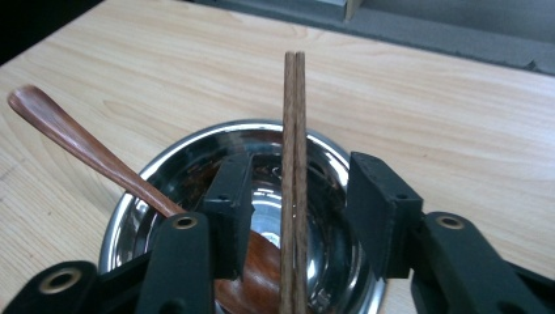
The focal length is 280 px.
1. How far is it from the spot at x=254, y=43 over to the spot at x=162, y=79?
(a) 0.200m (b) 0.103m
b
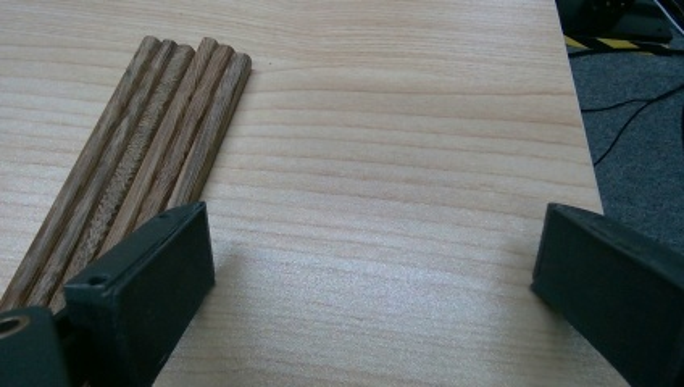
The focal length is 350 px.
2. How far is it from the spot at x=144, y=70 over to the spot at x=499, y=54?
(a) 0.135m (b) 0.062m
a
